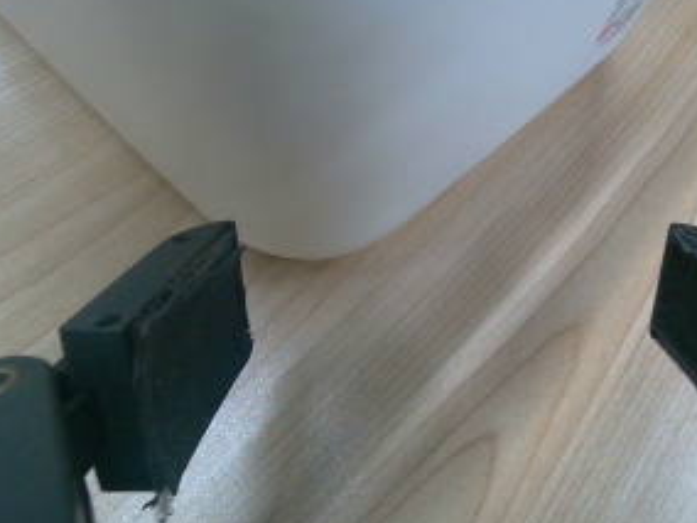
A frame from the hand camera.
Looking through the camera, the spot at pixel column 332, row 450 is about 5.0 inches away.
Looking through the camera, the spot at pixel column 315, row 20 is about 3.1 inches away.
Looking through the camera, the spot at pixel column 406, row 47 is about 3.5 inches away.
Looking through the camera, the spot at pixel column 276, row 352 is about 5.4 inches away.
Looking through the camera, the spot at pixel column 231, row 57 is about 3.4 inches away.
Looking through the camera, the spot at pixel column 207, row 15 is about 3.2 inches away.
The camera is separated from the spot at pixel column 25, row 254 by 5.9 inches.
The 3D distance between the spot at pixel column 315, row 20 and the spot at pixel column 406, row 47 comes to 0.7 inches.
